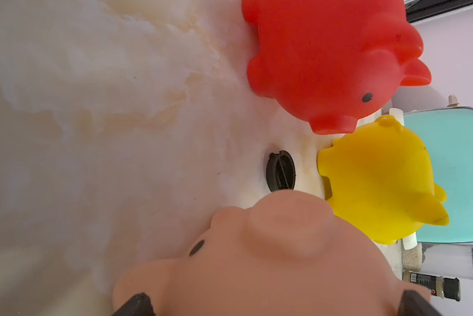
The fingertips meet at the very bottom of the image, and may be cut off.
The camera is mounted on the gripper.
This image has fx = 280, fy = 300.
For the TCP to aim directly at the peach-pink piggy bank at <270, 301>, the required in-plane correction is 0.0 in to the left and 0.4 in up.
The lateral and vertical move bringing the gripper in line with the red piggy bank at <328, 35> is 1.3 in to the right and 2.7 in up.
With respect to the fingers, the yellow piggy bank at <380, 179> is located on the right.
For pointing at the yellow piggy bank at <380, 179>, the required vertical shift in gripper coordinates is down.
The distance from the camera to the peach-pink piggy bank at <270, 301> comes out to 3.4 in.
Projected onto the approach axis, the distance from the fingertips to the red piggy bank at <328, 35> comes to 4.5 in.
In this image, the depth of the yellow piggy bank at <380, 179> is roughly 10.3 in.
